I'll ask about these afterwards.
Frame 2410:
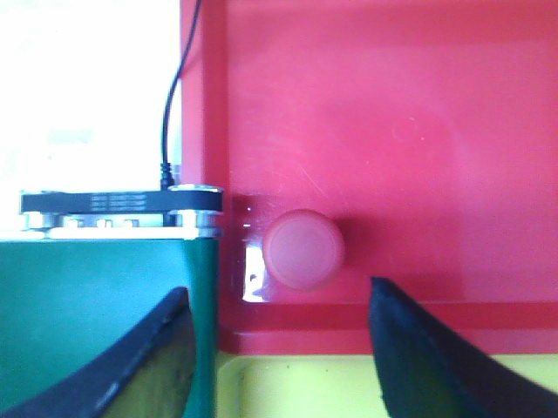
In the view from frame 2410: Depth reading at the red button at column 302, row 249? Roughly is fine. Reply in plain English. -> Estimated at 19 centimetres.
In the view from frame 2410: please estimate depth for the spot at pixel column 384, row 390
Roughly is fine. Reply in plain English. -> I'd say 10 centimetres.
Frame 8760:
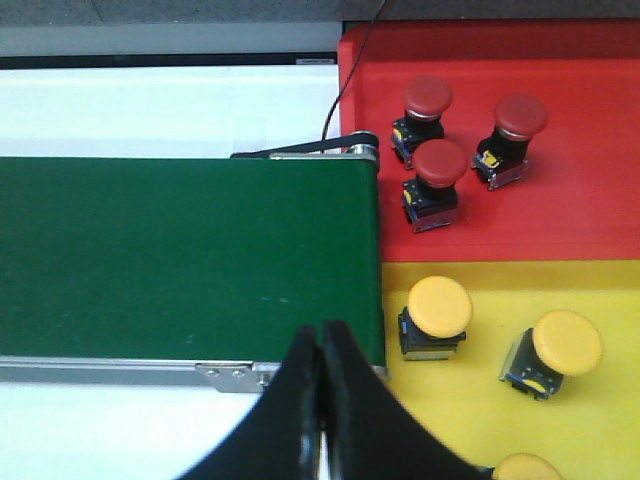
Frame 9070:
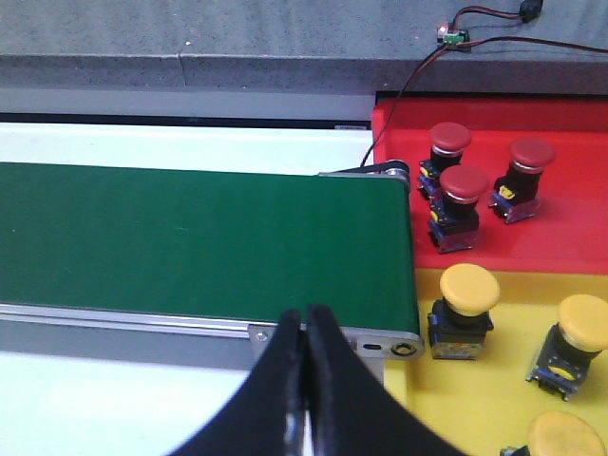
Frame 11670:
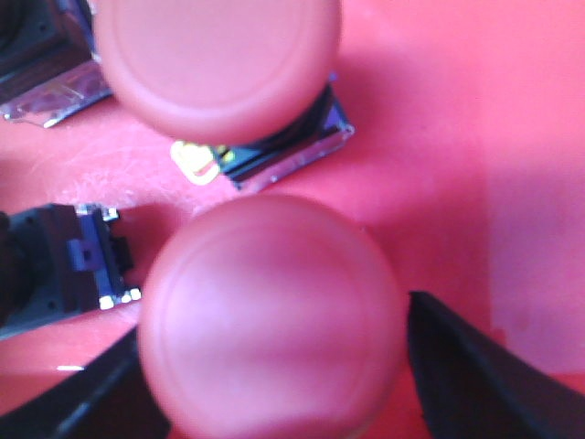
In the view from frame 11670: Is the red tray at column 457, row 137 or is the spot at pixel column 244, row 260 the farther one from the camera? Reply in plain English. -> The red tray at column 457, row 137, it's more distant.
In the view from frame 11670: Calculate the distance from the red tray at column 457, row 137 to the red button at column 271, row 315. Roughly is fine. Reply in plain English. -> It comes to 10 centimetres.
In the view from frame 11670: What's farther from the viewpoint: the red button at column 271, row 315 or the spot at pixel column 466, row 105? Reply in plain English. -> The spot at pixel column 466, row 105 is further away.
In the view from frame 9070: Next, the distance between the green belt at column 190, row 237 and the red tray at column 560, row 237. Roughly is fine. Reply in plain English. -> Roughly 33 centimetres.
